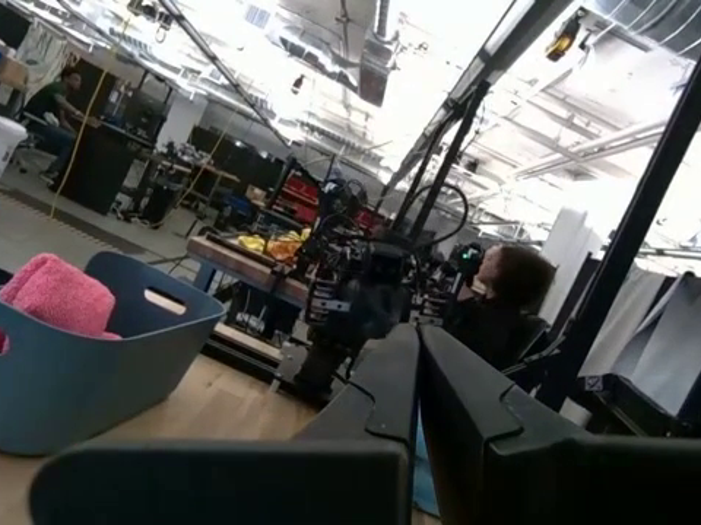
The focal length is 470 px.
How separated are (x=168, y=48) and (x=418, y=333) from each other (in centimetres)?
631.8

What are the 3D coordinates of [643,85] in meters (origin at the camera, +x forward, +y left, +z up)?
(3.405, -2.196, 1.332)

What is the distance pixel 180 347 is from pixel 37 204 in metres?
5.05

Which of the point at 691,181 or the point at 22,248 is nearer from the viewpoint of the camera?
the point at 22,248

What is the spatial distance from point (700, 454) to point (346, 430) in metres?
0.04

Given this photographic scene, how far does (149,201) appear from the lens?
5662 mm

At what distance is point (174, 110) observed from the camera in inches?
222.56

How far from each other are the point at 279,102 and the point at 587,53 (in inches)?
134.56

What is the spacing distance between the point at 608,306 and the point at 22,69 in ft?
19.23

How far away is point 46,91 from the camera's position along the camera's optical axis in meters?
5.18

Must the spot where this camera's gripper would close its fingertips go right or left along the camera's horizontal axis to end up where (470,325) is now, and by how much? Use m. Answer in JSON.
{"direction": "right", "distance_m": 0.516}

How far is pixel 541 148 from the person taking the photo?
497.1 cm

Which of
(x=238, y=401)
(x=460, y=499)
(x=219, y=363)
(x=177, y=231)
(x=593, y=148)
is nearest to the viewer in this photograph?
(x=460, y=499)

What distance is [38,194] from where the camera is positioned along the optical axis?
4957 millimetres

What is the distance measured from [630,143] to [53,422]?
4.56 metres

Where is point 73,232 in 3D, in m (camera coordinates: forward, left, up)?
(4.387, 2.484, 0.268)

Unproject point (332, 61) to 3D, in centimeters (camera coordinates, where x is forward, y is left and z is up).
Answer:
(531.7, 19.7, 224.4)

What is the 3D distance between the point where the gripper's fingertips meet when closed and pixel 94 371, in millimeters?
361

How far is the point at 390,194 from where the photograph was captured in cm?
554.9

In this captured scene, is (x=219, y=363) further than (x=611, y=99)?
No

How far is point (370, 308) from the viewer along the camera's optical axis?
0.58 metres

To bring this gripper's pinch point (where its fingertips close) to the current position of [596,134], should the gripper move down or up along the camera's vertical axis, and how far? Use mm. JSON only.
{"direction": "up", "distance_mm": 1205}

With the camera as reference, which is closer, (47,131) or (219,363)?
(219,363)

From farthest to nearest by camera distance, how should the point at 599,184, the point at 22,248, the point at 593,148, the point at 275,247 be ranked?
the point at 599,184 > the point at 593,148 > the point at 22,248 > the point at 275,247

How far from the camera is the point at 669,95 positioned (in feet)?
10.83

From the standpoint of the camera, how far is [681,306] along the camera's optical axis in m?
2.71

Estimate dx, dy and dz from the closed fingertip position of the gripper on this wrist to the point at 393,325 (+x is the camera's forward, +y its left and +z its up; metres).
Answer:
(0.456, -0.035, -0.056)
